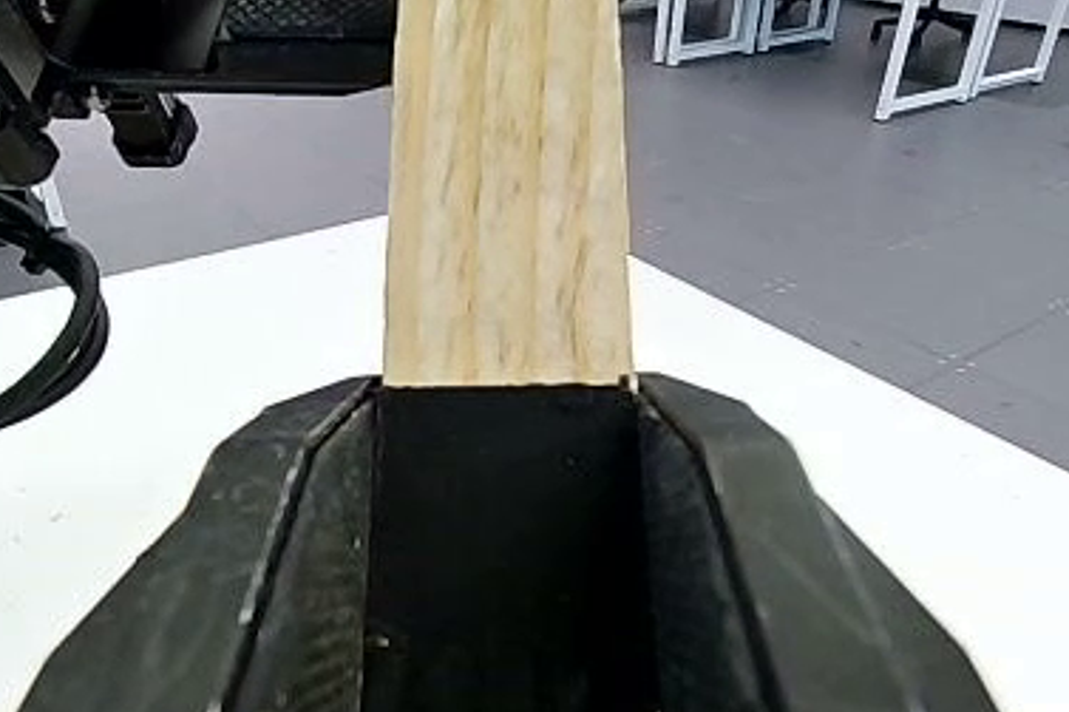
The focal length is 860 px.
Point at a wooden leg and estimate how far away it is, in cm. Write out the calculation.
Pixel: (508, 239)
Opposite edges: (394, 137), (621, 134)
Apparent size = sqrt((621 - 394)**2 + (137 - 134)**2) = 227 px
True size ~ 2.8 cm
Distance = focal length * true size / apparent size = 860 * 2.8 / 227 = 10.6 cm
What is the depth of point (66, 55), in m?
0.12
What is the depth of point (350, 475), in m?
0.08
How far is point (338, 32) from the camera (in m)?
0.14
